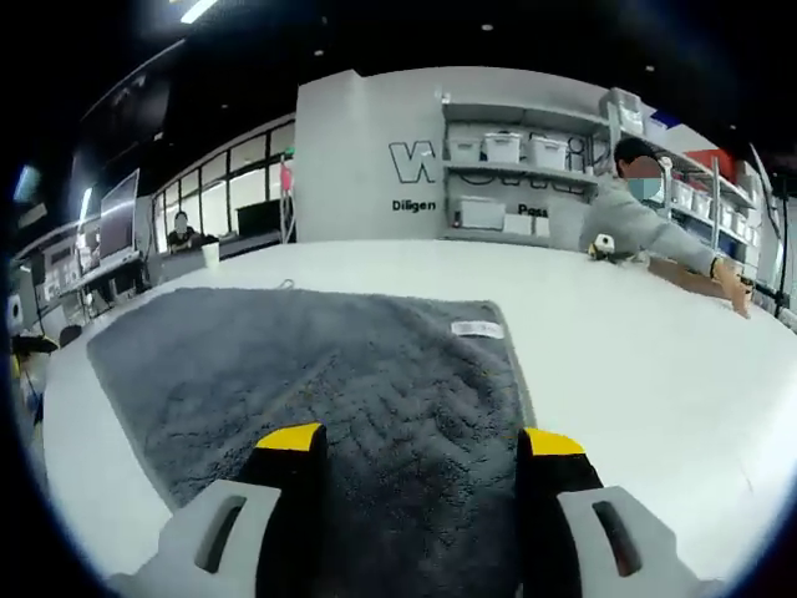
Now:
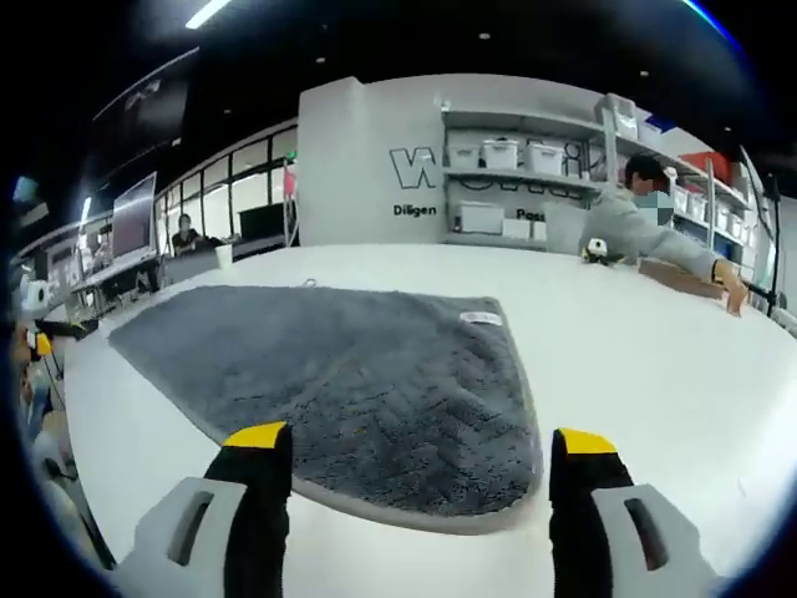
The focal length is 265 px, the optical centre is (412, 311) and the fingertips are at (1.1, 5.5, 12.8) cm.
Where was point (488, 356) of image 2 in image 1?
[484, 387]
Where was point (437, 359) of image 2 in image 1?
[421, 385]
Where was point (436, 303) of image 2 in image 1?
[423, 311]
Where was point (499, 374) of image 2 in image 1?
[499, 413]
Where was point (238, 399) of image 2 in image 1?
[178, 433]
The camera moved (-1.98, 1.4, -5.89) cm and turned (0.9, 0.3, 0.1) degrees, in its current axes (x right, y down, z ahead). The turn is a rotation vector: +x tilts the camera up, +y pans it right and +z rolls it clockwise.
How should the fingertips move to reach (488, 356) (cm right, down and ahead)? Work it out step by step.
Match in image 1: (484, 387)
Lens distortion: small
Corrected for the turn = (484, 387) rotated by (-0.9, -0.3, -0.1) degrees = (483, 391)
Disparity in y = 391 − 356 = 35 px
Pixels from centre = 391 − 311 = 80 px
Depth = (focal length × move down − pixels from centre × move ahead) / disparity = (265 × 1.4 − 80 × (-5.89)) / 35 = (371 − (-471.2)) / 35 = 842.2 / 35 = 24.1 cm
Right of the camera ≈ 7.2 cm
Down from the camera ≈ 4.3 cm
From the fingertips = (right, down, depth) − fingertips = (7.2, 4.3, 24.1) − (1.1, 5.5, 12.8) = (6.1, -1.2, 11.3) cm
Between the fingers? no
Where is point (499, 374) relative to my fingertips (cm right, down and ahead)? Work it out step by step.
Match in image 1: (499, 413)
Lens distortion: too large to triangulate
Depth by eye ≈ 21.2 cm
Right of the camera ≈ 7.4 cm
Down from the camera ≈ 5.4 cm
From the fingertips = (right, down, depth) − fingertips = (7.4, 5.4, 21.2) − (1.1, 5.5, 12.8) = (6.3, -0.1, 8.4) cm
Between the fingers? no
